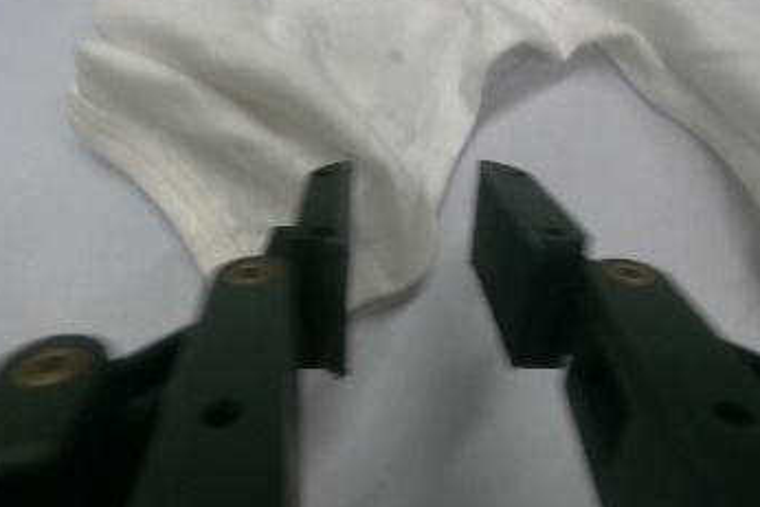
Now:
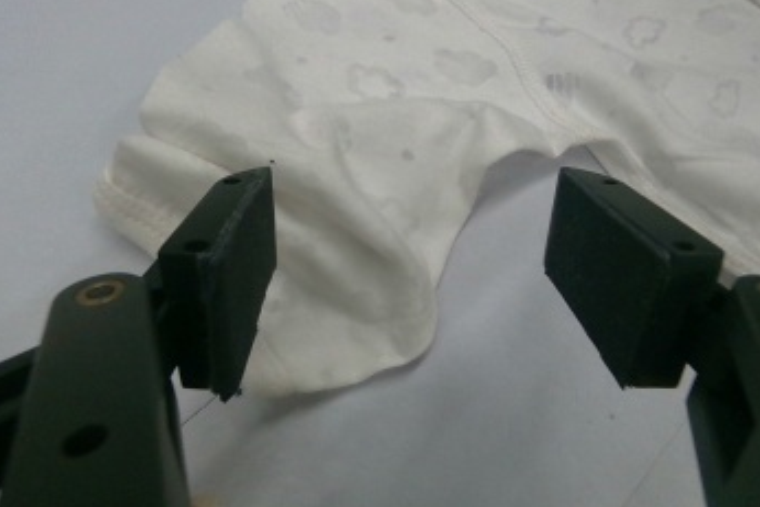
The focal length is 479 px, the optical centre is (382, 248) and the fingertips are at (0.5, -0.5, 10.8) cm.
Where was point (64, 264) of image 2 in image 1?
[41, 186]
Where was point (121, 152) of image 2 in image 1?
[82, 61]
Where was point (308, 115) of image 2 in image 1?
[282, 15]
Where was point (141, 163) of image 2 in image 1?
[104, 73]
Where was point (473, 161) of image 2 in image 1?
[472, 61]
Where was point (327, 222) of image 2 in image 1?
[308, 133]
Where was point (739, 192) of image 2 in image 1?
out of view
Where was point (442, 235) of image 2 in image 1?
[443, 148]
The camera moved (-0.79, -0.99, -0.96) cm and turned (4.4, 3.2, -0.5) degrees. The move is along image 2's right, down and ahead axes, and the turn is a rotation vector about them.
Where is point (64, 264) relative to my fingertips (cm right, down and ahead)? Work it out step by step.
In image 1: (41, 186)
Lens distortion: small
Without the rotation = (41, 186) rotated by (-4.4, -3.2, 0.5) degrees = (2, 218)
Disparity in x = 2 − 64 = -62 px
Pixels from centre = 2 − 382 = -380 px
Depth = (focal length × move right − pixels from centre × move ahead) / disparity = (479 × (-0.79) − (-380) × (-0.96)) / (-62) = (-378.41 − 364.8) / (-62) = -743.21 / (-62) = 12.0 cm
Right of the camera = (x − centre x) × depth / focal length = (64 − 382) × 12.0 / 479 = -8.0 cm
Down from the camera = (y − centre y) × depth / focal length = (264 − 248) × 12.0 / 479 = 0.4 cm
Offset = (right, down, depth) − fingertips = (-8.0, 0.4, 12.0) − (0.5, -0.5, 10.8) = (-8.5, 0.9, 1.2) cm
Is that point where the fingertips would close? no
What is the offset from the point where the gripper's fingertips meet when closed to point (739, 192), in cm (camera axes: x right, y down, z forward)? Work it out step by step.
In image 1: out of view, so can't triangulate
Depth by eye ≈ 16.5 cm
Right of the camera ≈ 12.5 cm
Down from the camera ≈ -2.0 cm
Offset = (right, down, depth) − fingertips = (12.5, -2.0, 16.5) − (0.5, -0.5, 10.8) = (12.0, -1.5, 5.7) cm
Is that point where the fingertips would close? no
